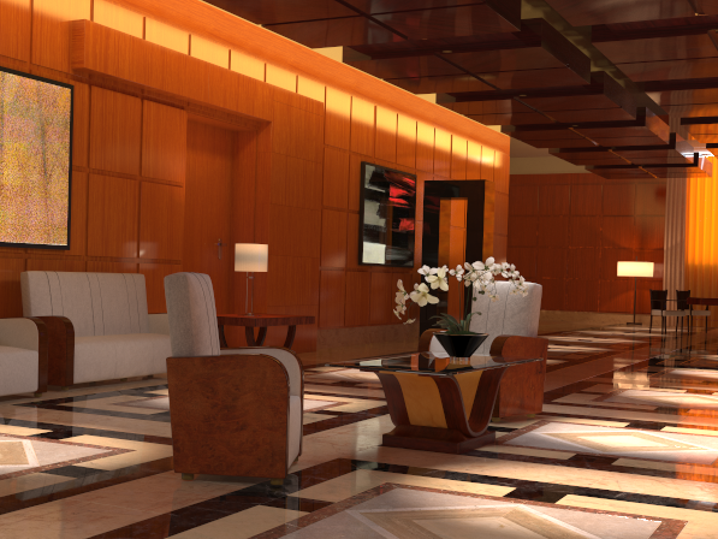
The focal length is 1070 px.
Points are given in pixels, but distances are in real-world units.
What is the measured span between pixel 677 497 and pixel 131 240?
256 inches

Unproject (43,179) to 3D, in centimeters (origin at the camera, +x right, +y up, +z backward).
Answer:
(-269, 77, -894)

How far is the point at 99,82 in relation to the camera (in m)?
9.72

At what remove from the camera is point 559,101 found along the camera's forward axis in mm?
13935

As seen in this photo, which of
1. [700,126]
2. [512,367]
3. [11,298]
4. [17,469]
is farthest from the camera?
[700,126]

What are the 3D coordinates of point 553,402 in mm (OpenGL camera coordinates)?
(1567, -1075, -8725)

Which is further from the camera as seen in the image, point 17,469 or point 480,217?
point 480,217

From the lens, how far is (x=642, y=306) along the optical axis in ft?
87.8

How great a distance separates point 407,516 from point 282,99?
883 centimetres

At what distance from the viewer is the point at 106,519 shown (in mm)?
4050

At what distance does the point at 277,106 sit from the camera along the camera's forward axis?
40.9 feet

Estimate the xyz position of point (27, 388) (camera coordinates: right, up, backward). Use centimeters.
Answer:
(-241, -86, -758)

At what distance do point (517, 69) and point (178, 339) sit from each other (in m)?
7.81

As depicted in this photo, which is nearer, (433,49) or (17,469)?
(17,469)

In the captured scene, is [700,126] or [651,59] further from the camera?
[700,126]

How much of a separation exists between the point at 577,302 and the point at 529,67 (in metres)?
16.3

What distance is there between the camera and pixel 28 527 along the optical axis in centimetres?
386

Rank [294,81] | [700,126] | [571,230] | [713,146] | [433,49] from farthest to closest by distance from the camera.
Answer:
[571,230], [713,146], [700,126], [294,81], [433,49]

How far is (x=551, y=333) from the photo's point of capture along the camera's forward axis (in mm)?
20351

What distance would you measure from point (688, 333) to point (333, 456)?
58.8ft

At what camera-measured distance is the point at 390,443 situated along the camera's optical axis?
613 cm

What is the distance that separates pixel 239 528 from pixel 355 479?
1168mm

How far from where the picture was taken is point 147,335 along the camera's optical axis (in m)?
9.36
